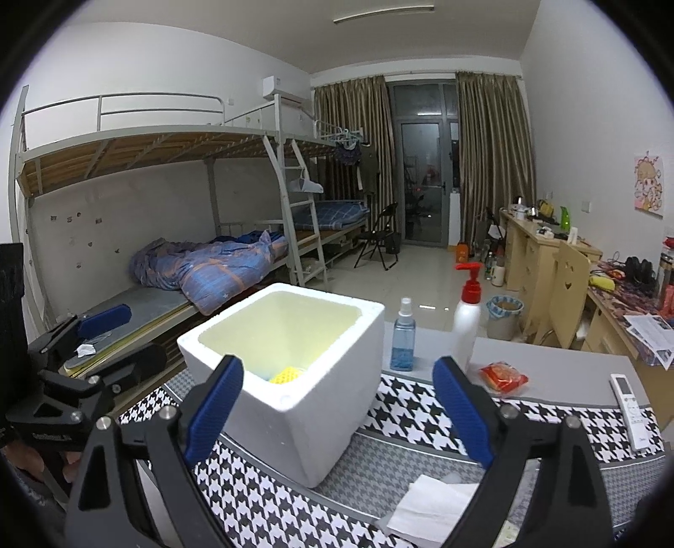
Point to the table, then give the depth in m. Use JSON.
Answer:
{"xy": [548, 367], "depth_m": 0.351}

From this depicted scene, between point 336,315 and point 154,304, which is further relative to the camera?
point 154,304

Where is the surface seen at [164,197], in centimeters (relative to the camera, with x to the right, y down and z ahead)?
(-159.5, -82.4, 189.4)

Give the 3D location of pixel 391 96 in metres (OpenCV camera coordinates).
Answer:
(0.827, -2.946, 3.133)

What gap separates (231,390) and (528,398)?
0.430m

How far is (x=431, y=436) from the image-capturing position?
11.28 inches

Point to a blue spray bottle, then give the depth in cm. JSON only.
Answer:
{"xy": [403, 337], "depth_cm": 39.7}

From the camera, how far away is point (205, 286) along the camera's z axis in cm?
131.6

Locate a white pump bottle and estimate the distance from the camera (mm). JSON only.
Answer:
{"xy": [468, 325], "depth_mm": 309}

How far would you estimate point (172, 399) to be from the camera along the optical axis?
0.355 m

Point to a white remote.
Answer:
(630, 411)

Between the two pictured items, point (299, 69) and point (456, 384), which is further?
point (299, 69)

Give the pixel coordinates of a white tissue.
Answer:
(434,506)

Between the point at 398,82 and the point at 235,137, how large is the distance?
2958 mm

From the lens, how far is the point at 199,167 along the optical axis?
2.172 m

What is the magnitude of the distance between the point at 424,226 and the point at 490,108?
2.160 meters

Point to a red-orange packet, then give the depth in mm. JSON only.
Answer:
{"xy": [504, 376], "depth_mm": 335}

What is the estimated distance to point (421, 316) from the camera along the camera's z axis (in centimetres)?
201.1

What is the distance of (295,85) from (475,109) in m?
2.727

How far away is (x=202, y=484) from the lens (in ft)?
0.718

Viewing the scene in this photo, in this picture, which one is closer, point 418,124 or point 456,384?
point 456,384

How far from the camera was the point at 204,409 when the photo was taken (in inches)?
2.91

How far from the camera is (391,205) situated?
2.775 metres
